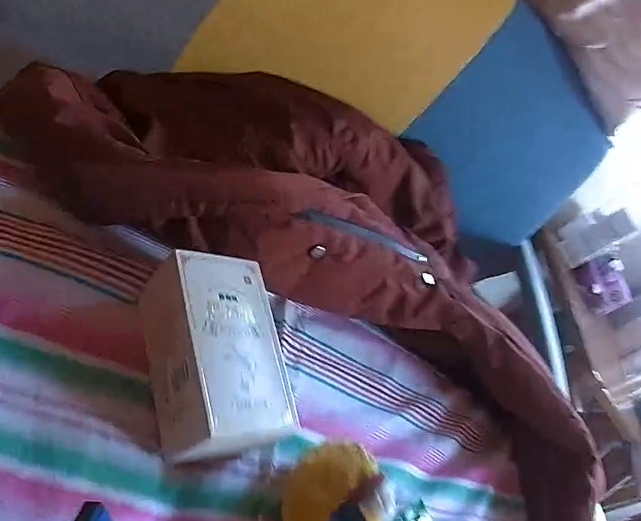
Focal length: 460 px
By my estimate, the white box at column 219, row 363 is 196 mm from the camera.
Comparing how far the yellow cloth at column 324, row 494 and the spot at column 329, row 195 are from the camera, the nearer is the yellow cloth at column 324, row 494.
As for the spot at column 347, row 446 and the spot at column 408, row 480, the farther away is the spot at column 408, row 480.
The spot at column 258, row 59 lies at roughly 705 mm from the camera.
The additional distance from the camera to the spot at column 500, row 209, beyond the spot at column 333, row 116, is 508 mm.
The depth of the spot at column 536, row 375 is 387 mm.
The real-world distance between the white box at column 219, row 363 and the yellow cloth at column 324, row 494 is approximately 88 mm.
